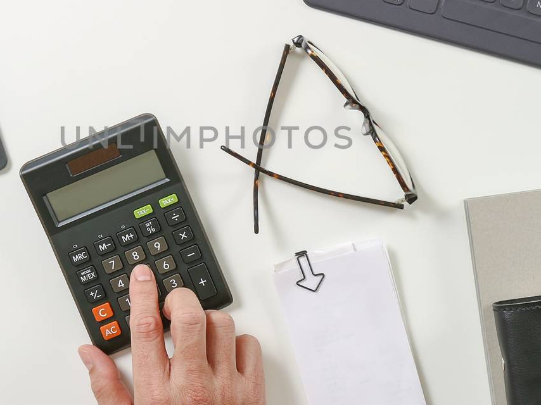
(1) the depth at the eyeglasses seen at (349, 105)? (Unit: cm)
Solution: I'd estimate 49.1 centimeters.
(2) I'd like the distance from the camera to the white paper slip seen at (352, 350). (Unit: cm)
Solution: Depth: 49.0 centimeters.
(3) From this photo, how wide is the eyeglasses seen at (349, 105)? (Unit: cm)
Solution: About 12.3 centimeters, judging by the image.
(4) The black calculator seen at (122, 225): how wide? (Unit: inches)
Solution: It measures about 3.8 inches.
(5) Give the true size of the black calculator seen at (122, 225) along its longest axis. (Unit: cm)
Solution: My estimate is 13.8 centimeters.
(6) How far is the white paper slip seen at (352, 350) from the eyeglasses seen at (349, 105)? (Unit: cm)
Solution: I'd say 16.7 centimeters.
